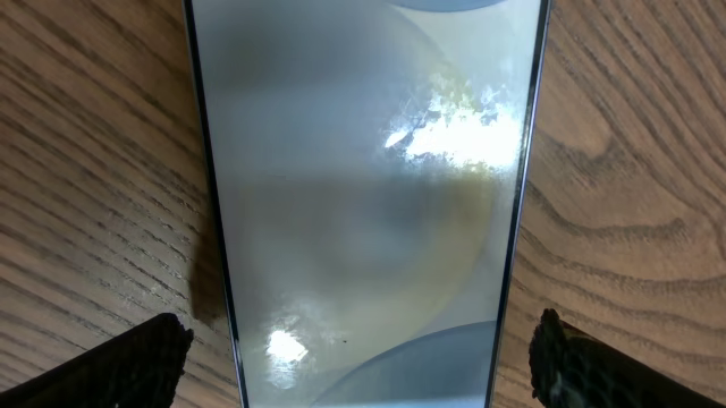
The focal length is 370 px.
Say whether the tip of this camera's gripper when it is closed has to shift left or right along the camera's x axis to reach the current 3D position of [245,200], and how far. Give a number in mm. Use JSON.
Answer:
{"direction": "left", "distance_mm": 27}

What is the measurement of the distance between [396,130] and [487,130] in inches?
0.84

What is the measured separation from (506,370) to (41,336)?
0.14 m

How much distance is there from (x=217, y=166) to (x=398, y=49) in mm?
48

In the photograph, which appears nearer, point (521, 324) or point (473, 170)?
point (473, 170)

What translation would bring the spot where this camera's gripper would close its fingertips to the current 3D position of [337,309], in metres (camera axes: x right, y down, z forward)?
(-0.006, -0.005, 0.004)

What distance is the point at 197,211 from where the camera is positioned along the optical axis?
0.10 metres

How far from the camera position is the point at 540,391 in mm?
96

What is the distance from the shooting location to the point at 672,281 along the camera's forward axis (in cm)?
11.9

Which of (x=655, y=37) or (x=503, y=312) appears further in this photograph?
(x=503, y=312)

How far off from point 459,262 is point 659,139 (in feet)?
0.22

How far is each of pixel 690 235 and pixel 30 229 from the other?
0.620 feet

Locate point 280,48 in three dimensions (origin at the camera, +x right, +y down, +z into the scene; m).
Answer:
(-0.017, -0.033, 0.076)

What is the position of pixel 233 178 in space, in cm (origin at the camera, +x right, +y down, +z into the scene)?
(-3.1, -0.6, 8.6)

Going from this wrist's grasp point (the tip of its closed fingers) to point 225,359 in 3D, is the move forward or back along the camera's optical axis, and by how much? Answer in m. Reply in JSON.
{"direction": "forward", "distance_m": 0.018}

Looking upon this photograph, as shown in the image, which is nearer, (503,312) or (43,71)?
(43,71)

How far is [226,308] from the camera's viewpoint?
10.7 cm

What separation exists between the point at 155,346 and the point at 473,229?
0.265 ft

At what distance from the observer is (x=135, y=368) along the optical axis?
0.251ft

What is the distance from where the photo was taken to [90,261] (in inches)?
3.89

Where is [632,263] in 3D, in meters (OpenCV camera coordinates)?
(0.085, 0.019, 0.115)

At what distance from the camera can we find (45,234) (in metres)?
0.10

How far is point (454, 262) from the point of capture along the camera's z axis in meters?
0.10

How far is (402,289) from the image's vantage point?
98 mm

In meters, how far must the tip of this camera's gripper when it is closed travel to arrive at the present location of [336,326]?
0.009
